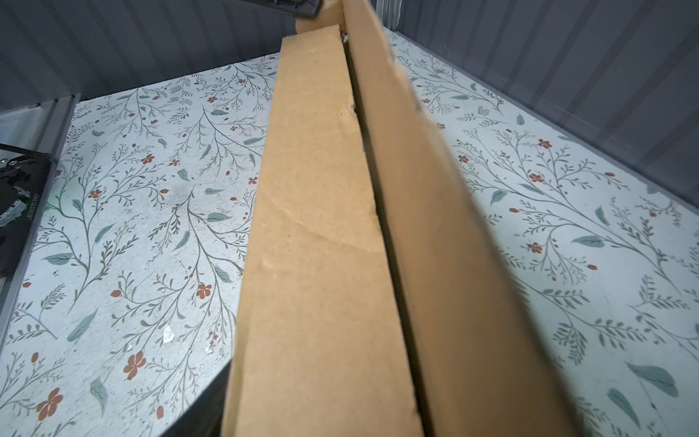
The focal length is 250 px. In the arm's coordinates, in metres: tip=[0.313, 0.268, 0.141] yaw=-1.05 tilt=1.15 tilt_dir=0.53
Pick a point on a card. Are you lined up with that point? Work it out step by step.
Card: pixel (321, 265)
Going straight down, the gripper lands at: (333, 352)
Offset right in the picture ≈ -0.003 m
Offset up in the picture ≈ 0.017 m
Picture right, in the arm's axes = (cos(yaw), sin(yaw)) = (cos(-1.05), sin(-1.05)) = (0.498, -0.867)
Picture up, in the arm's axes = (-sin(yaw), cos(yaw)) = (0.867, 0.498)
Move = offset right * picture right + offset up * picture up = -0.003 * (0.498, -0.867) + 0.017 * (0.867, 0.498) = (0.013, 0.011) m
New position = tip + move = (0.313, 0.268) + (0.013, 0.011) = (0.326, 0.279) m
Length of the move = sqrt(0.013^2 + 0.011^2) = 0.017 m
Lined up (within 0.02 m)? 0.017 < 0.02, so yes
